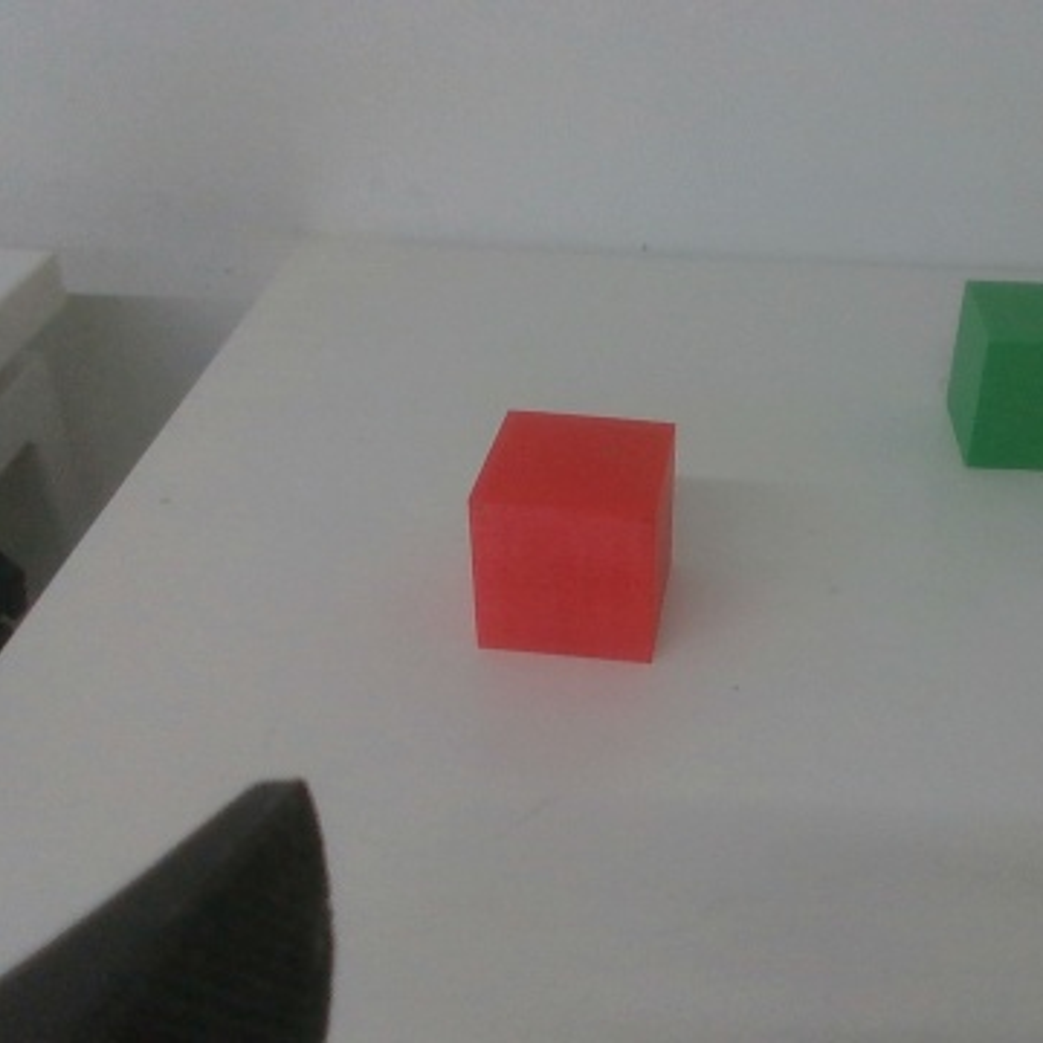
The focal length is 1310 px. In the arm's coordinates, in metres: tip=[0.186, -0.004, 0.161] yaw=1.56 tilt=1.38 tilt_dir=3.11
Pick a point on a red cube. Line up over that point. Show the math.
Red cube: pixel (572, 534)
Going straight down, the gripper lands: below the picture
Error right in the picture ≈ -0.028 m
Error up in the picture ≈ 0.217 m
Picture right, in the arm's axes = (cos(yaw), sin(yaw)) = (cos(1.56), sin(1.56)) = (0.011, 1.000)
Picture up, in the arm's axes = (-sin(yaw), cos(yaw)) = (-1.000, 0.011)
Move = error right × picture right + error up × picture up = -0.028 × (0.011, 1.000) + 0.217 × (-1.000, 0.011) = (-0.217, -0.026) m
Goal = tip + move = (0.186, -0.004) + (-0.217, -0.026) = (-0.031, -0.030) m
Distance to move = √((-0.217)² + (-0.026)²) = 0.219 m
Lined up to begin with (within 0.02 m)? 0.219 ≥ 0.02, so no
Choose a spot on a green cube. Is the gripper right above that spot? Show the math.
Green cube: pixel (1038, 369)
Going straight down, the gripper lands: below the picture
Error right in the picture ≈ 0.124 m
Error up in the picture ≈ 0.328 m
Picture right, in the arm's axes = (cos(yaw), sin(yaw)) = (cos(1.56), sin(1.56)) = (0.011, 1.000)
Picture up, in the arm's axes = (-sin(yaw), cos(yaw)) = (-1.000, 0.011)
Move = error right × picture right + error up × picture up = 0.124 × (0.011, 1.000) + 0.328 × (-1.000, 0.011) = (-0.327, 0.128) m
Goal = tip + move = (0.186, -0.004) + (-0.327, 0.128) = (-0.141, 0.124) m
Distance to move = √((-0.327)² + 0.128²) = 0.351 m
Lined up (within 0.02 m)? 0.351 ≥ 0.02, so no
